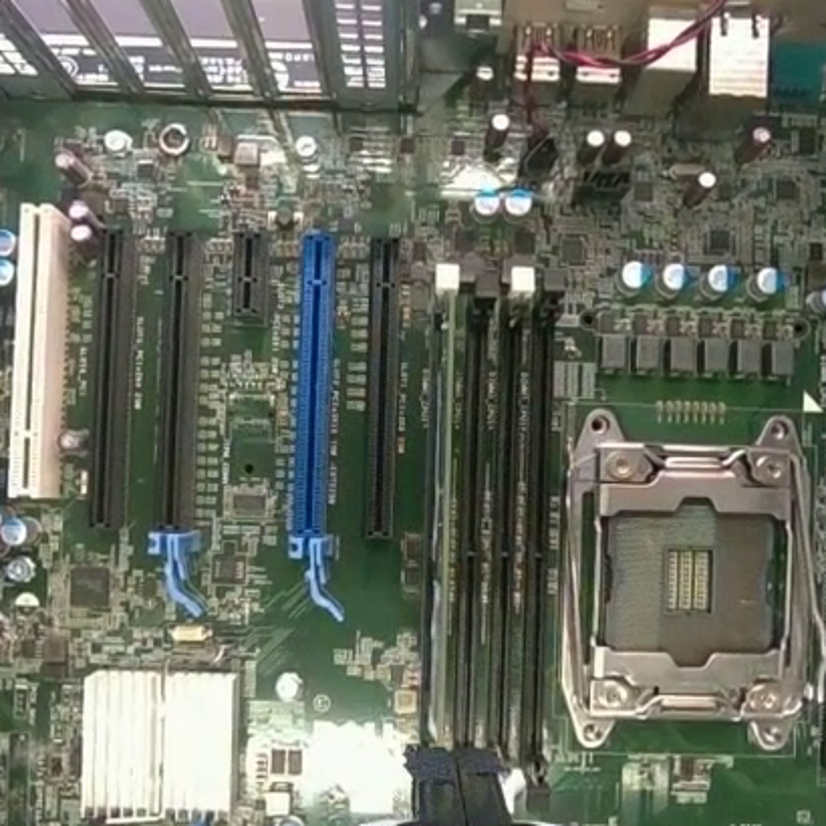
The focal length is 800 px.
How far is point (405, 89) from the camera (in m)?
0.236
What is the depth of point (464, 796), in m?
0.121
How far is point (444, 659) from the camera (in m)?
0.241
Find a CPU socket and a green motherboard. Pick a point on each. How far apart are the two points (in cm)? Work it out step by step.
CPU socket: at (692, 621), depth ~ 24.2 cm
Green motherboard: at (512, 343), depth ~ 24.2 cm
Difference across the image ~ 10.1 cm
Depth difference = 24.2 - 24.2 = 0.0 cm
Distance = sqrt(difference across the image**2 + depth difference**2) = sqrt(10.1**2 + 0.0**2) = 10.1 cm
